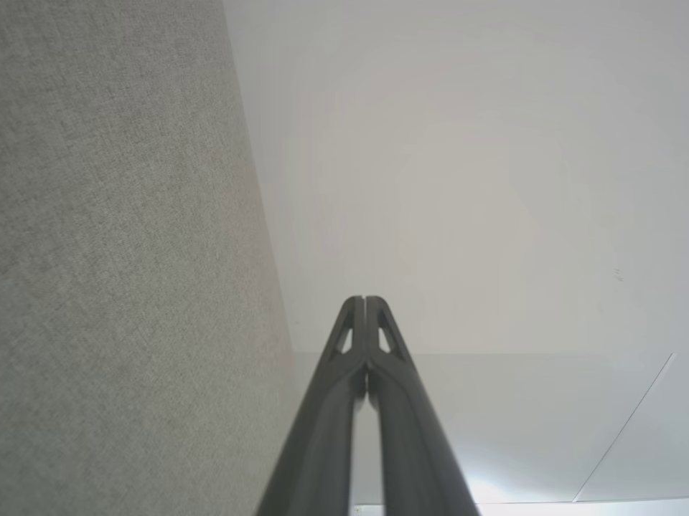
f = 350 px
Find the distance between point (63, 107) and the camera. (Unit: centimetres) About 14.8 centimetres.
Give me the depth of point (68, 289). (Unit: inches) About 6.0 inches.
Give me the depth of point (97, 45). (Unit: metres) About 0.163 metres.
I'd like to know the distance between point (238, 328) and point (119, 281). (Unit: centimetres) About 13.4 centimetres.
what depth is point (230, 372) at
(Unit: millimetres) About 289 millimetres.
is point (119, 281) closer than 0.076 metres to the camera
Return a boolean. False
